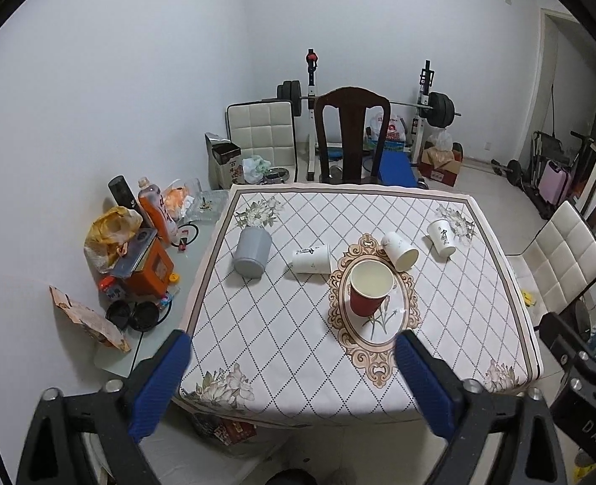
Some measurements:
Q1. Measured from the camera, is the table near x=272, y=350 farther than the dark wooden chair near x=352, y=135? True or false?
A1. false

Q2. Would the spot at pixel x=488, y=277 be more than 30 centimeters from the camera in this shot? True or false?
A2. true

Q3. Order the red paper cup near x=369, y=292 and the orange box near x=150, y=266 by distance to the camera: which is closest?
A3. red paper cup

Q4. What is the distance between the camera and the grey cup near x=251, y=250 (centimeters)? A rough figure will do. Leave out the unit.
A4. 59

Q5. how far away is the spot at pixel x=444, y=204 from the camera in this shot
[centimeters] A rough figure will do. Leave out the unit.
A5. 79

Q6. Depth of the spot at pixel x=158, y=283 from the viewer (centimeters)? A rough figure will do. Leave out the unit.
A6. 57

